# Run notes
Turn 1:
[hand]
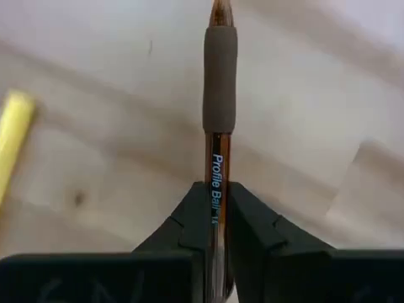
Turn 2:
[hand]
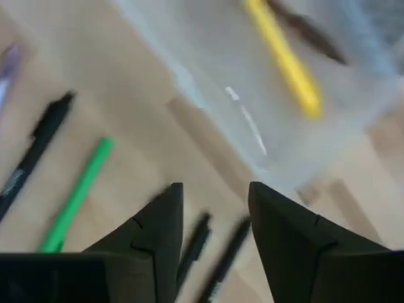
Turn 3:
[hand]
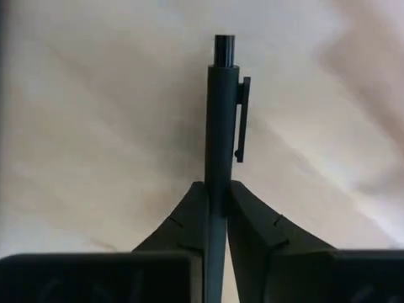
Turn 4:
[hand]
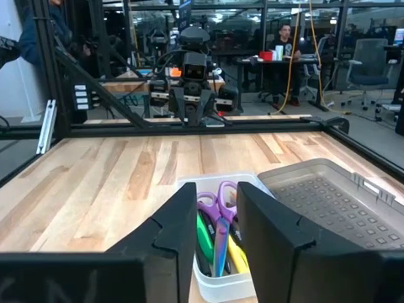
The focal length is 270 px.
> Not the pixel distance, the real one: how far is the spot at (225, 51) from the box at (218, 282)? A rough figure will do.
4266 millimeters
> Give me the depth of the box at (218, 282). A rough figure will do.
288 millimeters
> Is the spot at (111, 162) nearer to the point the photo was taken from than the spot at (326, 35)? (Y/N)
Y
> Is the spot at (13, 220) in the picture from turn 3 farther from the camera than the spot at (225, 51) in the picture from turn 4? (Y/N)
N
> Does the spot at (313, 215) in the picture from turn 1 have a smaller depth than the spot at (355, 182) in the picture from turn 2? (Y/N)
Y
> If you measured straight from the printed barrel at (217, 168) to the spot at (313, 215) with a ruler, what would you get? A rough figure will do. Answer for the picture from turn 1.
70 millimeters
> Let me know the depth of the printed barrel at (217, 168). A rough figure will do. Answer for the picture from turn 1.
94 millimeters
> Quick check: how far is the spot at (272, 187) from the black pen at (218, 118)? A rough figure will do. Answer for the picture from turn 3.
52 millimeters
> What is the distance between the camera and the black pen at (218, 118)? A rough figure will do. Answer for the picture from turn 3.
91 millimeters
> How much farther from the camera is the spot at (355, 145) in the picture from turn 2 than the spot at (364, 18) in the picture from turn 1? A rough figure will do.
134 millimeters
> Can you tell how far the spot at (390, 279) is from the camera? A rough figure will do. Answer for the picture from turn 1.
35 millimeters
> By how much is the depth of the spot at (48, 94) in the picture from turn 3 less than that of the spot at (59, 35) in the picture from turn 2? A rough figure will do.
93 millimeters
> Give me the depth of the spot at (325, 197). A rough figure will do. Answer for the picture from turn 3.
134 millimeters
